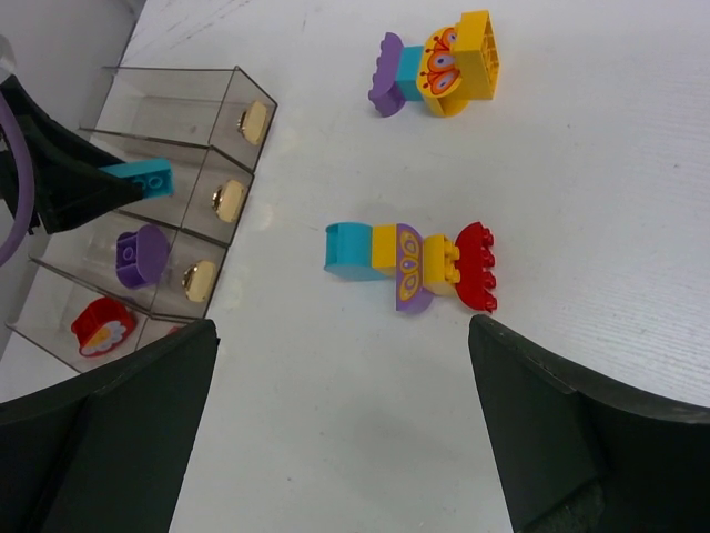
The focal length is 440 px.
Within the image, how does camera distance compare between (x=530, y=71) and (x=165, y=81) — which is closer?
(x=530, y=71)

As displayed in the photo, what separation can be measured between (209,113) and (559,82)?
0.365 meters

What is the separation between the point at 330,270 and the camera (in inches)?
13.28

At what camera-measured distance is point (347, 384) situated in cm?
35.8

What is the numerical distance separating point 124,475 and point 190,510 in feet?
1.213

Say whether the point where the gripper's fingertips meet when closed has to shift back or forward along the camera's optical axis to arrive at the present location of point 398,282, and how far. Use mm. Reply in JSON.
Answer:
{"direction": "forward", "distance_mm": 158}

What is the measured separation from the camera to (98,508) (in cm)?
8.1

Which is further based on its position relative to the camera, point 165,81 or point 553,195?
point 165,81

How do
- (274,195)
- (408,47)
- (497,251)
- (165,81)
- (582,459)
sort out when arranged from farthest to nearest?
(165,81) > (274,195) > (408,47) > (497,251) > (582,459)

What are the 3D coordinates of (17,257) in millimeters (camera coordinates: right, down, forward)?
(-497, -18, 633)

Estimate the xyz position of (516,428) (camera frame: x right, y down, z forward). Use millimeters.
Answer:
(39, 39, 106)

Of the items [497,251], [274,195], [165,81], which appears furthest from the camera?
[165,81]

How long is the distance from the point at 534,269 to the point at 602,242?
4.8cm

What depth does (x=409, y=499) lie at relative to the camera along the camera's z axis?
0.319 meters

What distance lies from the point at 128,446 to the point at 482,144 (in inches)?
13.01

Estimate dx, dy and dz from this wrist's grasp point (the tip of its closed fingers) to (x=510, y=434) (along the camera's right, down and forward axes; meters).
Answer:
(0.044, 0.022, -0.039)

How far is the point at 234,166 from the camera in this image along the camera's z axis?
42.1 cm

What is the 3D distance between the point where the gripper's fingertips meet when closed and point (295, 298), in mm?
253

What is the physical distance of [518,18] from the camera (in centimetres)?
36.2

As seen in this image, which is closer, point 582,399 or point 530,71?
point 582,399

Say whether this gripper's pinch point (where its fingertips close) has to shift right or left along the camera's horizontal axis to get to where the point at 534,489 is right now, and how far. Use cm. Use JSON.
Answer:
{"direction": "right", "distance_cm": 4.5}

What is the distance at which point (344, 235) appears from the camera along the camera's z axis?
31.7 cm

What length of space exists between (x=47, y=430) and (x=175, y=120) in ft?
1.715

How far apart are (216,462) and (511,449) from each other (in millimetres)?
356

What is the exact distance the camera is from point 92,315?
44.4 cm

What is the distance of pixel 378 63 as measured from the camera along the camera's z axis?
1.221 feet

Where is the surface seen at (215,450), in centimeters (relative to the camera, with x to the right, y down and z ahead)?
(-13.0, 16.6, 40.0)
